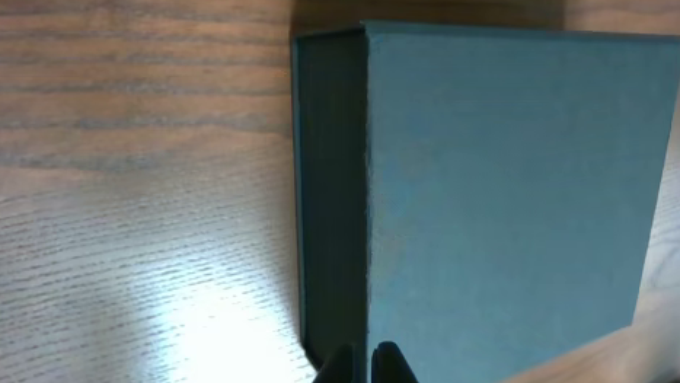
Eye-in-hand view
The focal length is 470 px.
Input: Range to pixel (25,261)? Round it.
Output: 21 cm
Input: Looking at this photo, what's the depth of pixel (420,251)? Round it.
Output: 21 cm
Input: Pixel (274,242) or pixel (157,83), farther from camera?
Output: pixel (274,242)
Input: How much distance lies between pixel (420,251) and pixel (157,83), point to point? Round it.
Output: 14 cm
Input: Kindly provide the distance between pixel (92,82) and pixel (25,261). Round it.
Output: 8 cm
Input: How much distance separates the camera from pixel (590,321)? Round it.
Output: 27 cm
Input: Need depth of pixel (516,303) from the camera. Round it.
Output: 24 cm
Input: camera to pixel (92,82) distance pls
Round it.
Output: 21 cm
